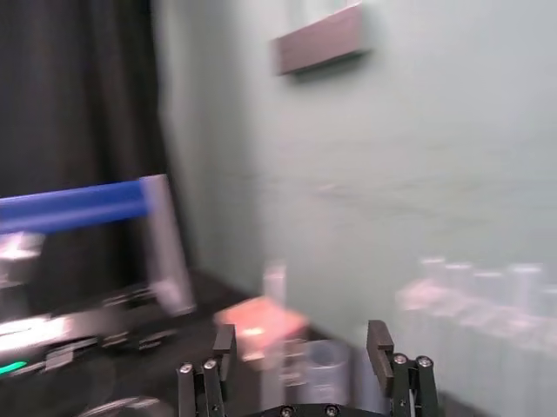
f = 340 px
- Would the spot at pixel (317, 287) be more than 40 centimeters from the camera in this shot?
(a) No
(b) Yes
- (b)
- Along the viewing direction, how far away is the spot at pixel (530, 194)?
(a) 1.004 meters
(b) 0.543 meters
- (b)
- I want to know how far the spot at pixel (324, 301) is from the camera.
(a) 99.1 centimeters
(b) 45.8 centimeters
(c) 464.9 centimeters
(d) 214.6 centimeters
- (a)
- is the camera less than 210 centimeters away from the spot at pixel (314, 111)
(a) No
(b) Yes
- (b)
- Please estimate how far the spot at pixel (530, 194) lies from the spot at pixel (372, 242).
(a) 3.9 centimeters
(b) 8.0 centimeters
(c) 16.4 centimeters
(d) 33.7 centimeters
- (d)
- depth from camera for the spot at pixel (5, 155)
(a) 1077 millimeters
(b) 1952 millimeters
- (a)
